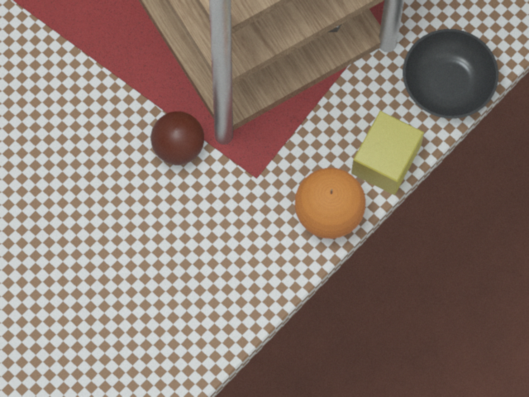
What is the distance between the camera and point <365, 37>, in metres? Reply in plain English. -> The camera is 2.39 m from point <365, 37>.
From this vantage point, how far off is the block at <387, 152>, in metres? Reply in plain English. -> I'd say 2.32 m.
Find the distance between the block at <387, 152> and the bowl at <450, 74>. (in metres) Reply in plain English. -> I get 0.13 m.
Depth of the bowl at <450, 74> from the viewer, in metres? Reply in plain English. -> About 2.39 m from the camera.
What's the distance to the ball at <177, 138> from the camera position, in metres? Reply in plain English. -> I'd say 2.31 m.
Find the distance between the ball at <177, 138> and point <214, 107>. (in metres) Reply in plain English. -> Straight line: 0.06 m.
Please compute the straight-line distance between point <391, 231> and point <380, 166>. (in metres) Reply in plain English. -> Roughly 0.82 m in a straight line.
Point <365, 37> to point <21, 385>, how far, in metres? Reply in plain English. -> Looks like 0.52 m.
